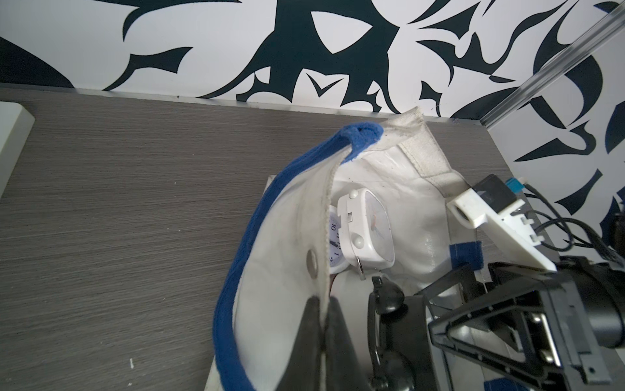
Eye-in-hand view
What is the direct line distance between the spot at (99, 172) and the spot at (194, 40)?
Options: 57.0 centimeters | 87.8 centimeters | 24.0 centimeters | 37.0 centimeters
24.0 centimeters
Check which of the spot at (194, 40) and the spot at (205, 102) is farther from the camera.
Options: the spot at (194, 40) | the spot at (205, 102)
the spot at (205, 102)
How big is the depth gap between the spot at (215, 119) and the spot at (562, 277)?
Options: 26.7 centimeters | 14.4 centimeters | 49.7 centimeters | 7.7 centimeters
26.7 centimeters
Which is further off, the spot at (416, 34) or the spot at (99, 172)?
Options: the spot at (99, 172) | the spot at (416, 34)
the spot at (416, 34)
